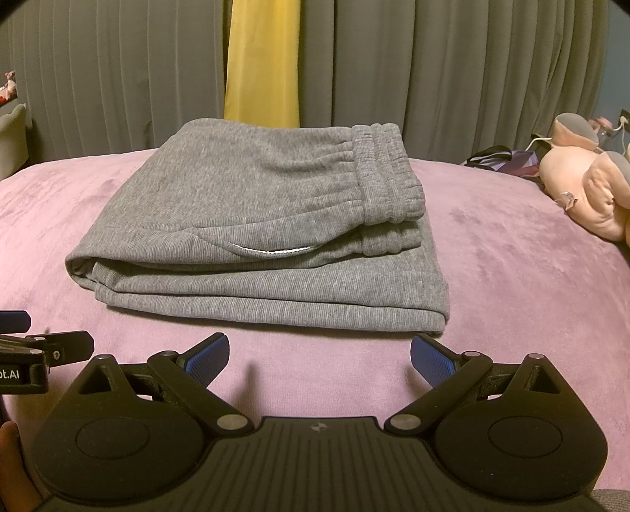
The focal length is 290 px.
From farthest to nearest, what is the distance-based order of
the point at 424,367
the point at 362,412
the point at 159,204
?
the point at 159,204, the point at 362,412, the point at 424,367

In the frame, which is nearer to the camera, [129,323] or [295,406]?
[295,406]

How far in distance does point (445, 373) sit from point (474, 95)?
3.897ft

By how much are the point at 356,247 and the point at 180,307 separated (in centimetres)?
14.1

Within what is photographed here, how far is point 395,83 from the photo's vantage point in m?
0.88

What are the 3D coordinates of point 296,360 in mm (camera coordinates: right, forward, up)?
(-13, 188, -66)

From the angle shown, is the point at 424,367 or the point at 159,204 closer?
the point at 424,367

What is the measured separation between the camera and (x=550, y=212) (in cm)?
34.4

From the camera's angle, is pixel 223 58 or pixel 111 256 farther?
pixel 223 58

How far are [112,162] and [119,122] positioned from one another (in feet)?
2.57

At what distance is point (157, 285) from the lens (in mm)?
200

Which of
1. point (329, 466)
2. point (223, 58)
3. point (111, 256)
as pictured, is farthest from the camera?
point (223, 58)

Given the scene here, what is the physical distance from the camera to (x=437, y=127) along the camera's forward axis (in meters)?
0.98

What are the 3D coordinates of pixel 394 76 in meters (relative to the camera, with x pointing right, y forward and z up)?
(0.283, 0.859, 0.666)

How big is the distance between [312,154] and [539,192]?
437 mm

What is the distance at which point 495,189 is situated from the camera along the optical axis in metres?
0.39

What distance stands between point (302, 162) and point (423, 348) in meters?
0.22

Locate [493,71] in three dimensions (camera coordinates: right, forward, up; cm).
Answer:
(69.0, 78.4, 74.1)

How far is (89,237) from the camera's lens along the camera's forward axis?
21.4 cm

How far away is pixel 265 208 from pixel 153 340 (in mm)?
140

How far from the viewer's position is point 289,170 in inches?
10.96

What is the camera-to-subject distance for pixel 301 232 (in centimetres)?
21.3

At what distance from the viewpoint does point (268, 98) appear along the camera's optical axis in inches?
35.31
